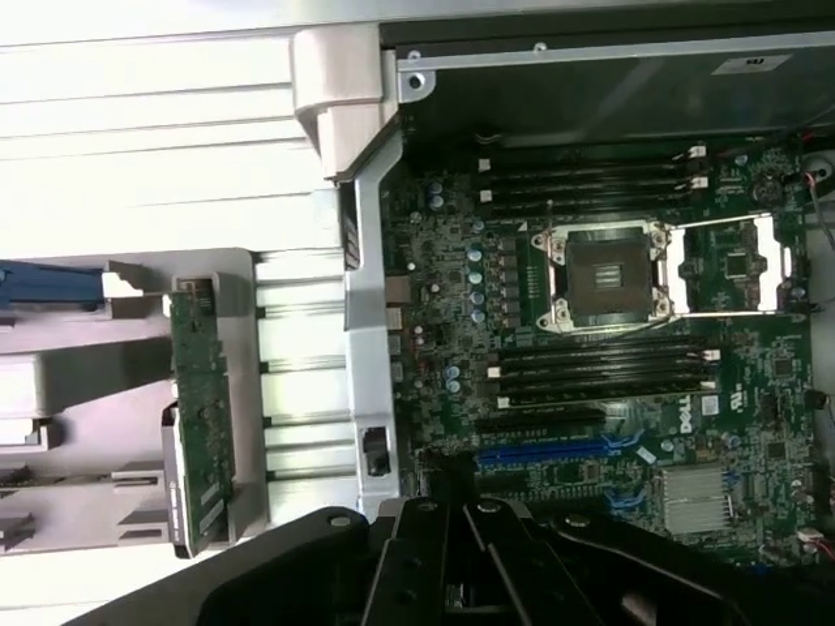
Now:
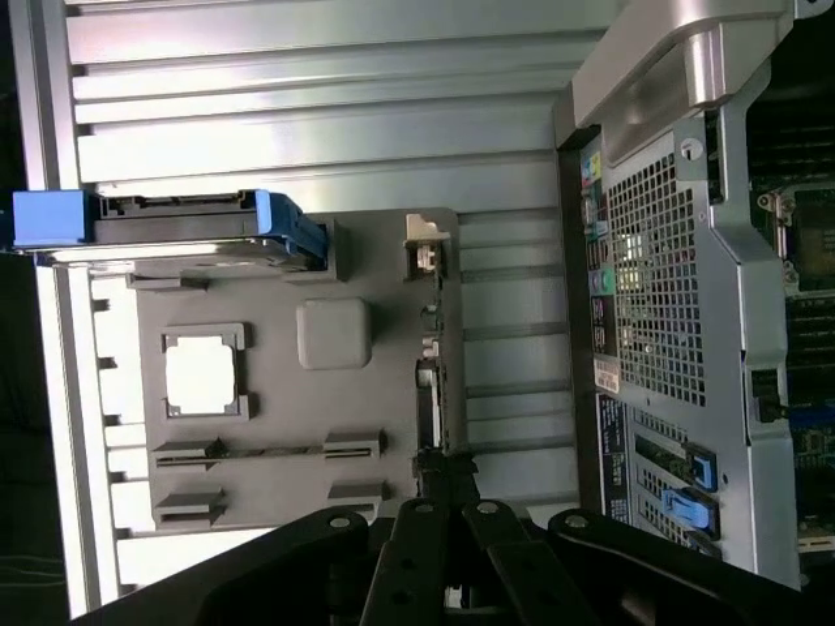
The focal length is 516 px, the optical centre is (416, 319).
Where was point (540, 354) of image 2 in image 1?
[335, 385]
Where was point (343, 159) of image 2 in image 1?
[146, 202]
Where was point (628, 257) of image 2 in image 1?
hidden
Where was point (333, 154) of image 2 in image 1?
[136, 197]
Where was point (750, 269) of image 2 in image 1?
[358, 334]
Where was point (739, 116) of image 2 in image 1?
[371, 188]
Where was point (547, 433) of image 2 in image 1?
[341, 461]
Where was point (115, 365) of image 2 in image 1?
out of view
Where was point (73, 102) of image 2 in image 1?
out of view
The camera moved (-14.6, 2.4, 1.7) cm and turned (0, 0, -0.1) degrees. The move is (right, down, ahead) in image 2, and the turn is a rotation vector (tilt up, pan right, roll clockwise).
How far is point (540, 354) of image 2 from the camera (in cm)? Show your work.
Same point in image 1: (335, 385)
Lens distortion: small
Corrected for the turn = (335, 385) rotated by (0, 0, 0.1) degrees = (335, 385)
Disparity in x = 335 - 540 = -205 px
Pixels from centre = 335 - 416 = -81 px
Depth = (focal length · move right - pixels from centre · move ahead) / disparity = (516 · (-14.6) - (-81) · 1.7) / (-205) = (-7533.6 - (-137.7)) / (-205) = -7395.9 / (-205) = 36.1 cm
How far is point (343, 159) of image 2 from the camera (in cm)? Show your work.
Same point in image 1: (146, 202)
Lens distortion: small
Corrected for the turn = (146, 202) rotated by (0, 0, 0.1) degrees = (146, 202)
Disparity in x = 146 - 343 = -197 px
Pixels from centre = 146 - 416 = -270 px
Depth = (focal length · move right - pixels from centre · move ahead) / disparity = (516 · (-14.6) - (-270) · 1.7) / (-197) = (-7533.6 - (-459)) / (-197) = -7074.6 / (-197) = 35.9 cm
